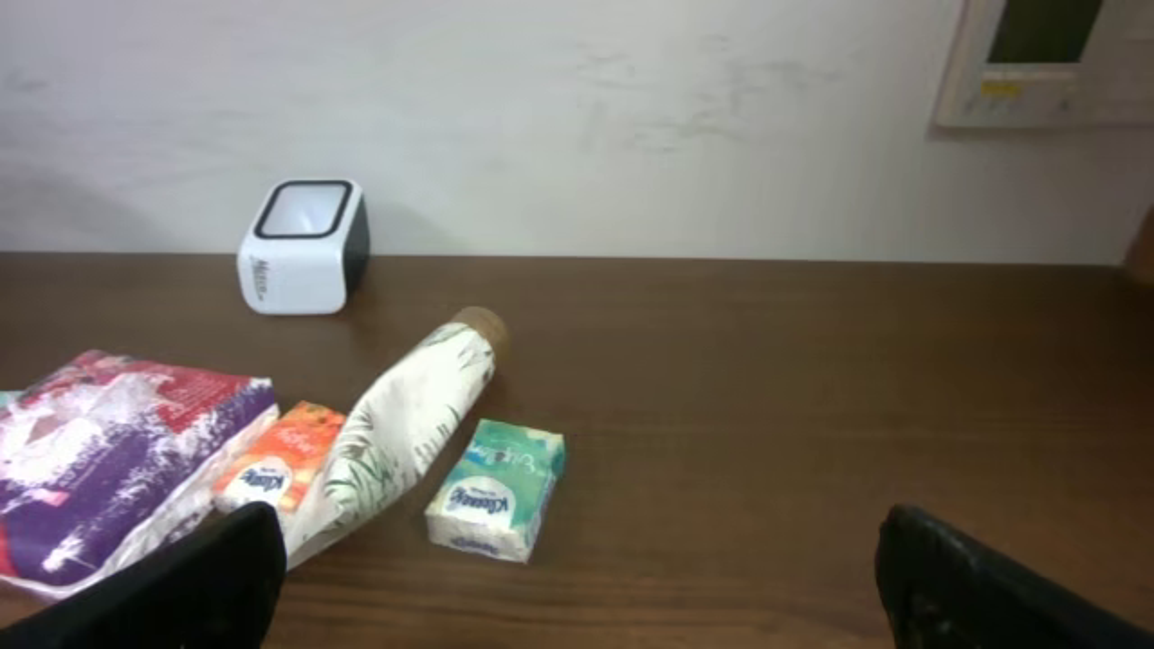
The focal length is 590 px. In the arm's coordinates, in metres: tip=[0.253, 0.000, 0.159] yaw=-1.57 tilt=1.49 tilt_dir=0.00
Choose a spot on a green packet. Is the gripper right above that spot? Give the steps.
Green packet: pixel (487, 507)
Where the gripper would land: below the image
Error right in the image: about -0.043 m
Error up in the image: about 0.139 m
Image right, in the arm's axes = (cos(yaw), sin(yaw)) = (cos(-1.57), sin(-1.57)) = (0.001, -1.000)
Image up, in the arm's axes = (-sin(yaw), cos(yaw)) = (1.000, 0.001)
Move = error right * image right + error up * image up = -0.043 * (0.001, -1.000) + 0.139 * (1.000, 0.001) = (0.139, 0.043) m
Goal = tip + move = (0.253, 0.000) + (0.139, 0.043) = (0.392, 0.043) m
Length of the move = sqrt(0.139^2 + 0.043^2) = 0.145 m
Lined up (within 0.02 m)? 0.145 >= 0.02, so no
